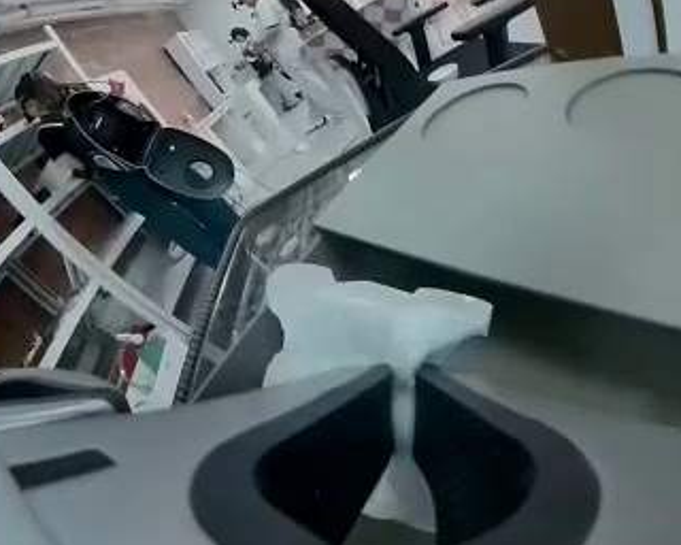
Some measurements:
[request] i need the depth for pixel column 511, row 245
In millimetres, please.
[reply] 110
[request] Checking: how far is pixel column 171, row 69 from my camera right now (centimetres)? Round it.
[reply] 354
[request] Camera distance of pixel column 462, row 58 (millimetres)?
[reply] 834
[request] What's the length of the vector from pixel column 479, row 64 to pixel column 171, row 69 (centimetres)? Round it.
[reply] 434
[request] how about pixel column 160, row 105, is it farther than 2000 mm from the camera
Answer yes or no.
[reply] Yes.
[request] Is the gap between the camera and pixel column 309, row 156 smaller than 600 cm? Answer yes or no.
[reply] Yes.
